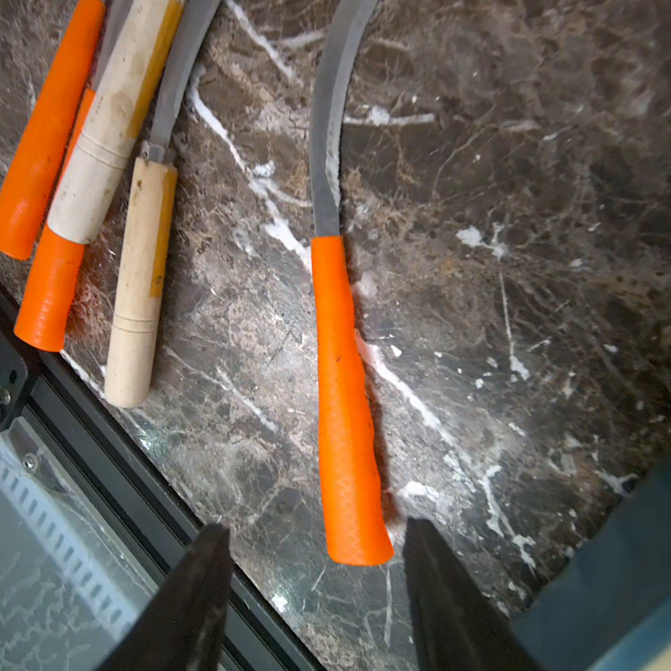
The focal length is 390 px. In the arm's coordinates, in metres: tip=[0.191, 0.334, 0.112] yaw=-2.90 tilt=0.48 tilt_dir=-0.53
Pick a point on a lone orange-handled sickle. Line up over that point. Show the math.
Lone orange-handled sickle: pixel (343, 396)
Where the gripper would land: (392, 403)
Gap right in the image ≈ -0.020 m
Gap up in the image ≈ 0.006 m
Image right, in the arm's axes = (cos(yaw), sin(yaw)) = (cos(-2.90), sin(-2.90)) = (-0.971, -0.239)
Image up, in the arm's axes = (-sin(yaw), cos(yaw)) = (0.239, -0.971)
Move = gap right × image right + gap up × image up = -0.020 × (-0.971, -0.239) + 0.006 × (0.239, -0.971) = (0.021, -0.001) m
Target = tip + move = (0.191, 0.334) + (0.021, -0.001) = (0.212, 0.333) m
Distance to move = √(0.021² + (-0.001)²) = 0.021 m
Lined up to begin with (within 0.02 m)? 0.021 ≥ 0.02, so no
